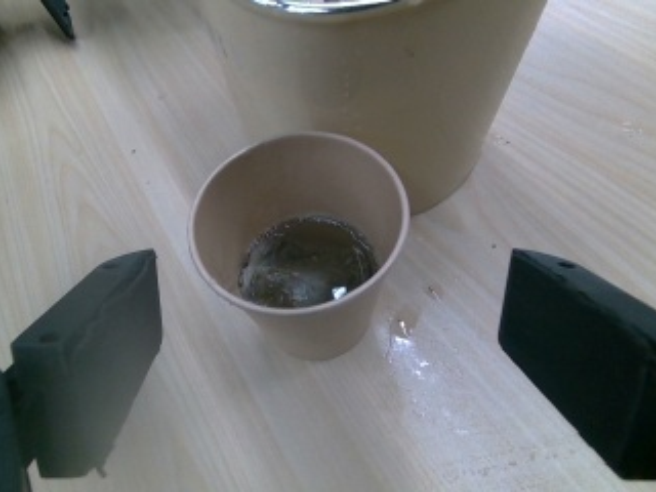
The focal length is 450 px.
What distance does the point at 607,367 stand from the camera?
0.074 m

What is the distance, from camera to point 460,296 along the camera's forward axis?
21.7cm

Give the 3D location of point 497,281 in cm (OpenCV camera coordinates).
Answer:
(8.0, 1.7, 21.9)

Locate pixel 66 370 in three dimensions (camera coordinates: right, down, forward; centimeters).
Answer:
(-3.7, 1.8, 6.0)

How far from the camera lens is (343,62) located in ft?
0.472

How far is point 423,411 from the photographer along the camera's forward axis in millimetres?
192

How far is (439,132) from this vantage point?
19.1 cm

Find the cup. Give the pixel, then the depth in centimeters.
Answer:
(298, 240), 19.5 centimeters

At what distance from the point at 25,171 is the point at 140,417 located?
0.194m

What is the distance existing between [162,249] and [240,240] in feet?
0.263

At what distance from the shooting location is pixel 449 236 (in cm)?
23.3

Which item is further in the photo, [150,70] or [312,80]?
[150,70]

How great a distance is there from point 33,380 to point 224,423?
0.479 ft

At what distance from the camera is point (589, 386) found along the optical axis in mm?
78

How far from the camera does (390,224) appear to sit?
16.3cm

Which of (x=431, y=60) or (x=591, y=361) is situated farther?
(x=431, y=60)

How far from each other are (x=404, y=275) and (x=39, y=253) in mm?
208

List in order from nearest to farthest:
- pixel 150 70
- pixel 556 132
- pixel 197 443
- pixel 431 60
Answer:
pixel 431 60
pixel 197 443
pixel 556 132
pixel 150 70
